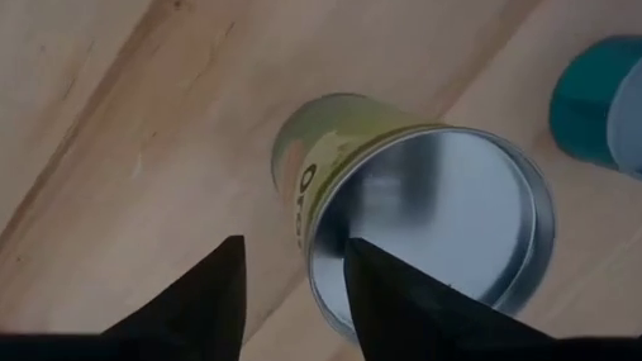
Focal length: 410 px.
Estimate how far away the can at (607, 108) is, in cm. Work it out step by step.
Real size ≈ 6.0 cm
Edges: (607, 38), (607, 167)
Size in the image = 167 − 38 = 129 px
Depth = focal length × real size / size in the image = 410 × 6.0 / 129 = 19.1 cm
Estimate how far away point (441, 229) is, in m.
0.12
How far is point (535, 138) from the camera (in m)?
0.21
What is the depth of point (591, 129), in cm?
18.1
